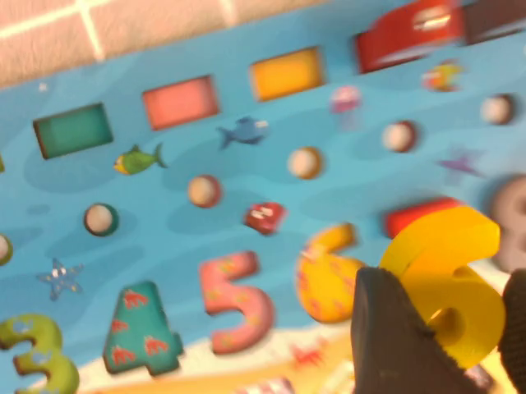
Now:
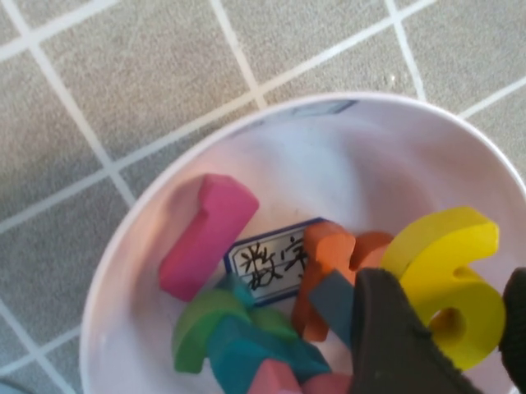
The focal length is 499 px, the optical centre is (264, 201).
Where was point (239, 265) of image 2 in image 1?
out of view
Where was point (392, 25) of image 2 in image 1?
out of view
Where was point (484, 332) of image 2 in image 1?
moved
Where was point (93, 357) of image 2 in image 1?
out of view
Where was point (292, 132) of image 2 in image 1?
out of view
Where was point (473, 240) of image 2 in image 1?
moved
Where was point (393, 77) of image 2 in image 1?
out of view
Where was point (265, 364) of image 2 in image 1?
out of view
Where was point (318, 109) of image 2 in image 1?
out of view
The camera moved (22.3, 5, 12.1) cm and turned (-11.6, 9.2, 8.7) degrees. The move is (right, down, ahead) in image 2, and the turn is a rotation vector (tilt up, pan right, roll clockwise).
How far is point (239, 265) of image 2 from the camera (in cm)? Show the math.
Match in image 1: out of view, so can't triangulate
Depth by eye ≈ 16.0 cm
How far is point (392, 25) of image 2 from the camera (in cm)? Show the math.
Match in image 1: out of view, so can't triangulate
Depth by eye ≈ 15.5 cm
